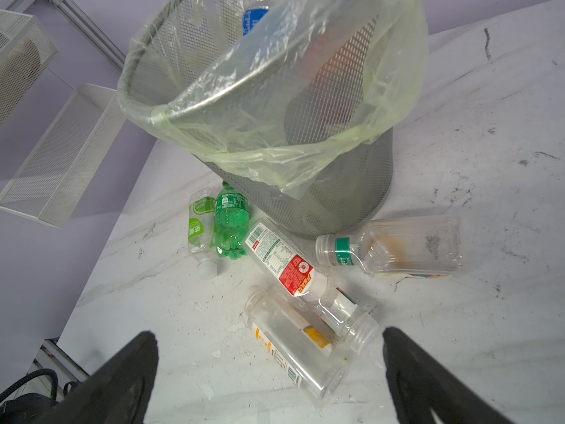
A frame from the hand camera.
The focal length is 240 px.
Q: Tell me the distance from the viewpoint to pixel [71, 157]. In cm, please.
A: 56.7 cm
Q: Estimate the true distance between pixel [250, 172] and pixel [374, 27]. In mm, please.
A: 112 mm
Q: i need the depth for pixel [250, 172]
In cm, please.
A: 18.0 cm
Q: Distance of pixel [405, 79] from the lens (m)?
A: 0.159 m
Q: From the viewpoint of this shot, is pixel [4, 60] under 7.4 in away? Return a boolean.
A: False
